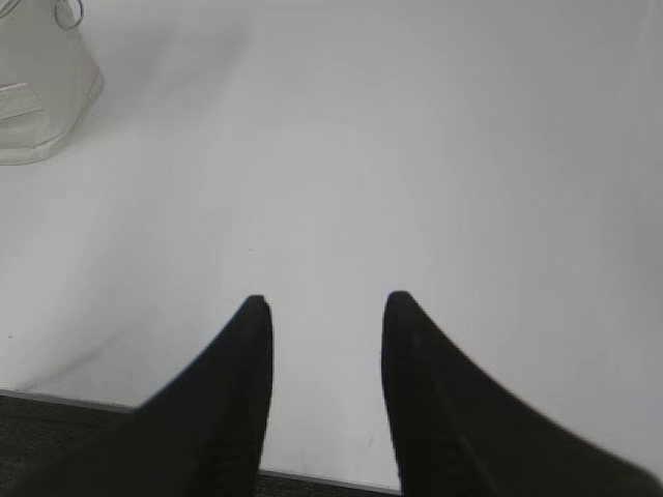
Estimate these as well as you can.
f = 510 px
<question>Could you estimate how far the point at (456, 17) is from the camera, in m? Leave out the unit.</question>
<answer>0.605</answer>
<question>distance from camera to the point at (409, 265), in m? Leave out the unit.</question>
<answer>0.409</answer>
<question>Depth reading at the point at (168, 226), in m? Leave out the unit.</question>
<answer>0.442</answer>
